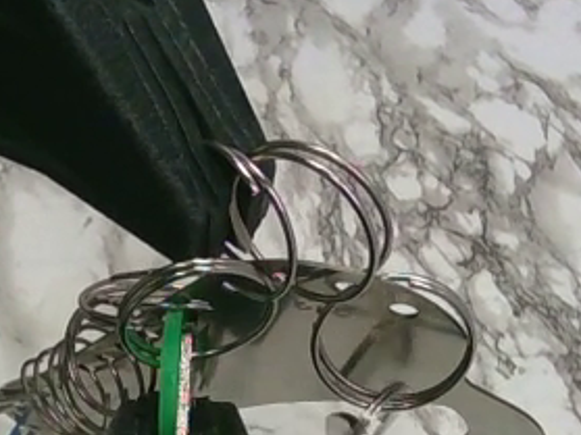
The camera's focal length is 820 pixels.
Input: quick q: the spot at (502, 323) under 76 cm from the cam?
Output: yes
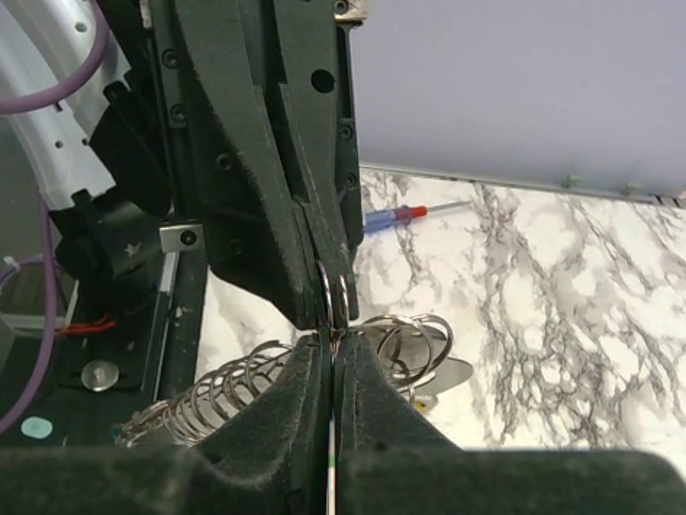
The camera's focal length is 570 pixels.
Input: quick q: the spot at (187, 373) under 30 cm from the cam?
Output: no
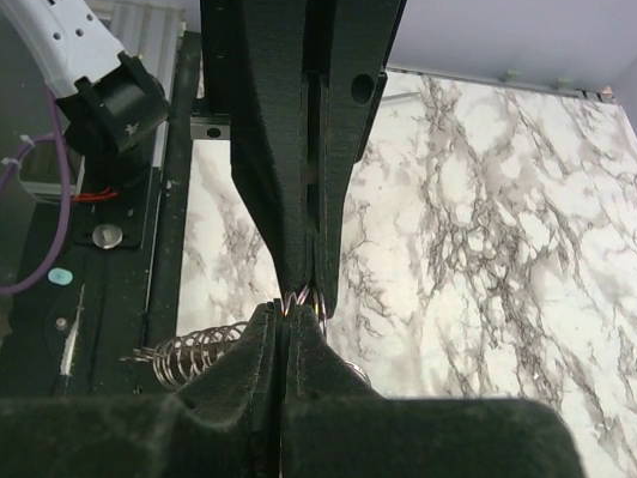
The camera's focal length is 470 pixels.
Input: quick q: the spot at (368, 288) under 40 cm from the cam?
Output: no
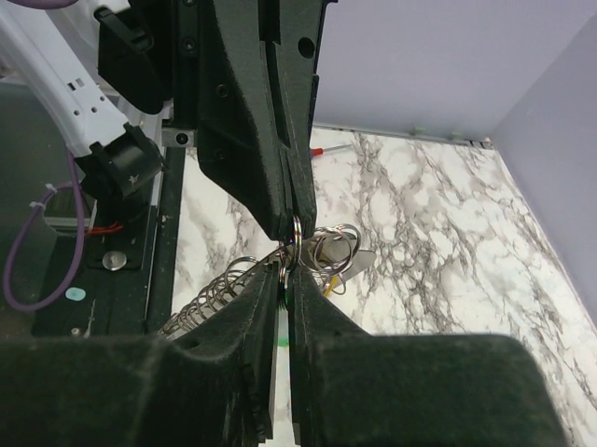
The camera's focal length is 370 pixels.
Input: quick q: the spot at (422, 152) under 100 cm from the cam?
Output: yes
